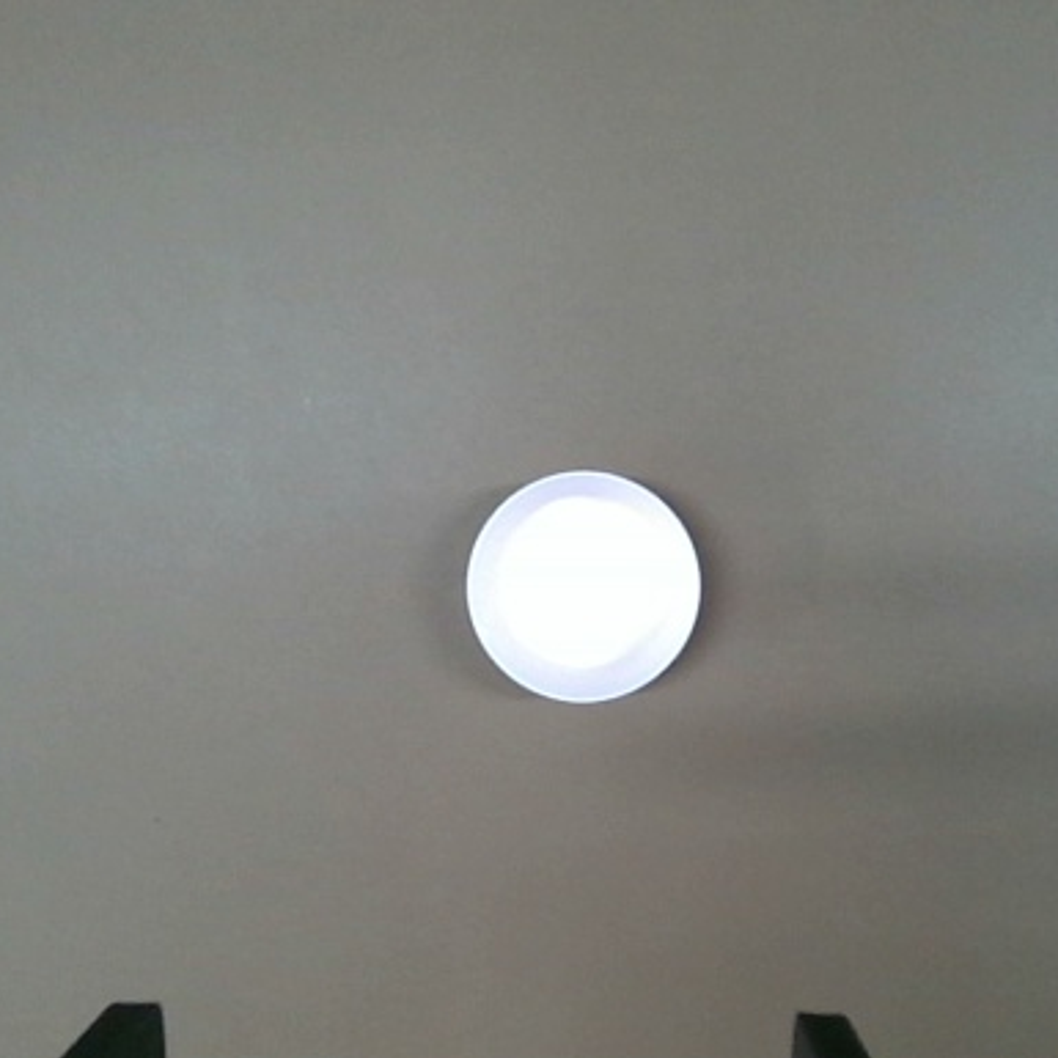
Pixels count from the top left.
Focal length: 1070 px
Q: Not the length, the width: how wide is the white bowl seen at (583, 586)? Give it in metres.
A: Something like 0.128 m.
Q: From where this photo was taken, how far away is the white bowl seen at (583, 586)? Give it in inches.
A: 23.2 in.
